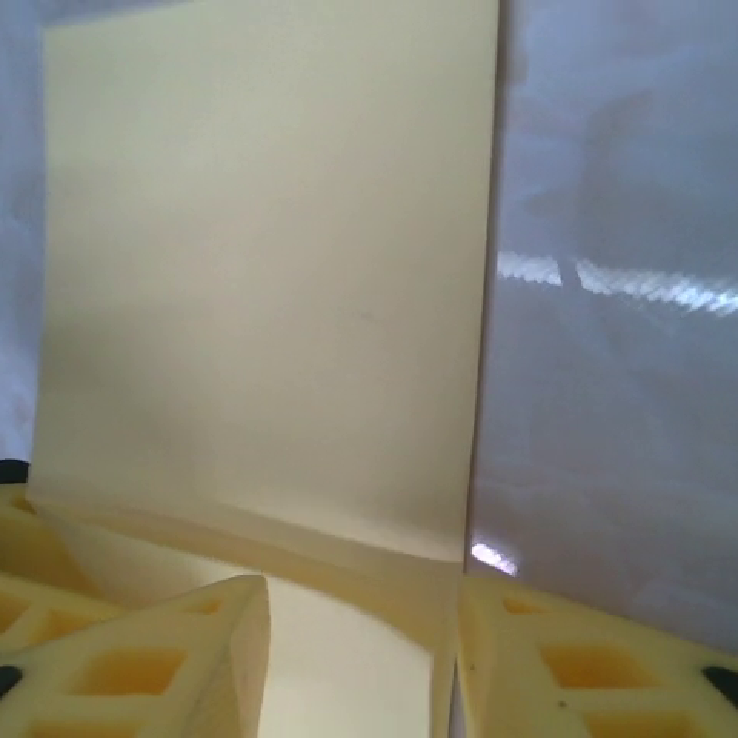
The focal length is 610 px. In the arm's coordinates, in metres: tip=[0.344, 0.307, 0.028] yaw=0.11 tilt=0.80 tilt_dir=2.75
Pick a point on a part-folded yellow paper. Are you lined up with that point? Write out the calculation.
Part-folded yellow paper: at (269, 168)
Spot straight below the gripper: (423, 572)
Offset right in the image ≈ -0.038 m
Offset up in the image ≈ 0.075 m
Image right, in the arm's axes = (cos(yaw), sin(yaw)) = (cos(0.11), sin(0.11)) = (0.994, 0.110)
Image up, in the arm's axes = (-sin(yaw), cos(yaw)) = (-0.110, 0.994)
Move = offset right * image right + offset up * image up = -0.038 * (0.994, 0.110) + 0.075 * (-0.110, 0.994) = (-0.046, 0.070) m
Target = tip + move = (0.344, 0.307) + (-0.046, 0.070) = (0.298, 0.377) m
Length of the move = sqrt((-0.046)^2 + 0.070^2) = 0.084 m
Lined up (within 0.02 m)? 0.084 >= 0.02, so no
